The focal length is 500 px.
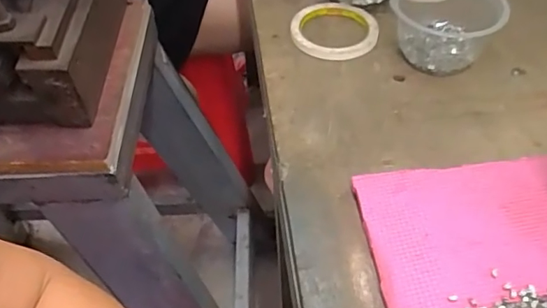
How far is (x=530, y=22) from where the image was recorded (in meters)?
0.58

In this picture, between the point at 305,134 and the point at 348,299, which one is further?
the point at 305,134

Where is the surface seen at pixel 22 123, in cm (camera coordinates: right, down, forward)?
(-25.7, -3.0, 53.5)

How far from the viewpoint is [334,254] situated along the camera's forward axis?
15.10 inches

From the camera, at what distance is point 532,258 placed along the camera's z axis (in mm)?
363

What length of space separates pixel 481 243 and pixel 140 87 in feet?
1.47

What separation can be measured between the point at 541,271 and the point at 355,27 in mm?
333

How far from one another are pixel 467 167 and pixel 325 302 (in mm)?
174

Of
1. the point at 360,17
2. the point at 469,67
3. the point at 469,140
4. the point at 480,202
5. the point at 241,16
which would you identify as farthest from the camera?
the point at 241,16

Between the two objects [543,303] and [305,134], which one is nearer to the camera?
[543,303]

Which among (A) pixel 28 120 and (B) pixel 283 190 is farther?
(A) pixel 28 120

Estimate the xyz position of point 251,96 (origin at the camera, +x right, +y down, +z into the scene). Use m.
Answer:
(-0.061, -0.167, 1.490)

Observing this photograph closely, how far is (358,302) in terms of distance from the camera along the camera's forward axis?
1.181ft

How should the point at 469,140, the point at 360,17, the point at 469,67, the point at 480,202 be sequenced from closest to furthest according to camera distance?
the point at 480,202 → the point at 469,140 → the point at 469,67 → the point at 360,17

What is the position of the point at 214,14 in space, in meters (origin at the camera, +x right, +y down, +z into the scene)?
(-0.104, -0.250, 0.920)

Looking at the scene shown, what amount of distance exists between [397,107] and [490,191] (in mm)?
127

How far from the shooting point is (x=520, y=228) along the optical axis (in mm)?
381

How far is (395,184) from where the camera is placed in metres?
0.41

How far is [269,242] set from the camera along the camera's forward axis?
3.838ft

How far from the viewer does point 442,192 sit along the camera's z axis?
0.41 meters

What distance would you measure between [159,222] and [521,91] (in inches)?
17.61

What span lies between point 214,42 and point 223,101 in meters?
0.50

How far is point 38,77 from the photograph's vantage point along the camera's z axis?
489 millimetres
